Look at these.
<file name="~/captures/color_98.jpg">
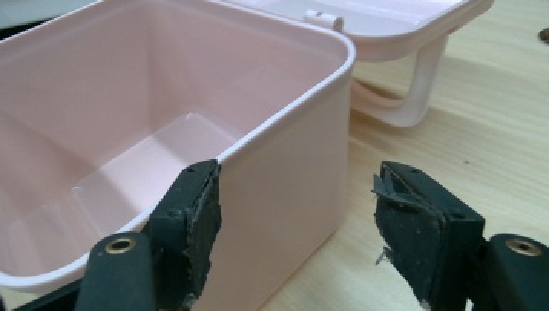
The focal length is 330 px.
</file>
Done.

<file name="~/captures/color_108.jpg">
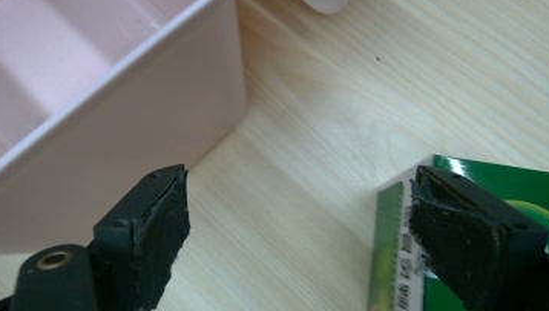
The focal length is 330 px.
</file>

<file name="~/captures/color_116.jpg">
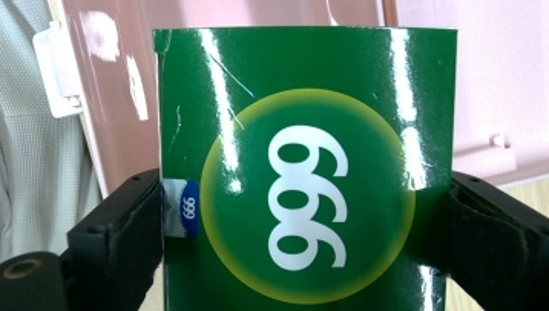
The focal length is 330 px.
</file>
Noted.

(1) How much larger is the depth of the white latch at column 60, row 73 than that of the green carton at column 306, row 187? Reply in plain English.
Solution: Behind the green carton at column 306, row 187, at a greater camera distance, sits the white latch at column 60, row 73, by 8.6 cm.
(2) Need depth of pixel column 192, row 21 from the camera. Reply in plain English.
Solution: The image puts pixel column 192, row 21 at a depth of 28.2 cm.
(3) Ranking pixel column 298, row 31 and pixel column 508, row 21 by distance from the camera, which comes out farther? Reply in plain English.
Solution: Measured from the camera, the farther of pixel column 298, row 31 and pixel column 508, row 21 is pixel column 508, row 21.
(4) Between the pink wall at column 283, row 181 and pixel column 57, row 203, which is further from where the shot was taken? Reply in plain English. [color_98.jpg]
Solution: Of pixel column 57, row 203 and the pink wall at column 283, row 181, the one sitting further away is pixel column 57, row 203.
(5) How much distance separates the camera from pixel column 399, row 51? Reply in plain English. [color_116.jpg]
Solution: The distance between the camera and pixel column 399, row 51 comes out to 7.5 cm.
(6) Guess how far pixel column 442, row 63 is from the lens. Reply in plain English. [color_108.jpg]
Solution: Looking through the camera, pixel column 442, row 63 is about 24.7 cm away.
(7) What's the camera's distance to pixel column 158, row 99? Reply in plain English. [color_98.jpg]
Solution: The depth at pixel column 158, row 99 is 31.7 cm.
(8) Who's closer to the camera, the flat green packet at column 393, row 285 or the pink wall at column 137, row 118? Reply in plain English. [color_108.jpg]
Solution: For the flat green packet at column 393, row 285 versus the pink wall at column 137, row 118, closer to the camera is the pink wall.
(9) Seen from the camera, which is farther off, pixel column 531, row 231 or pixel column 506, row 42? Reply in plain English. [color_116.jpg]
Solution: Between pixel column 506, row 42 and pixel column 531, row 231, the one that lies farther from the camera is pixel column 506, row 42.
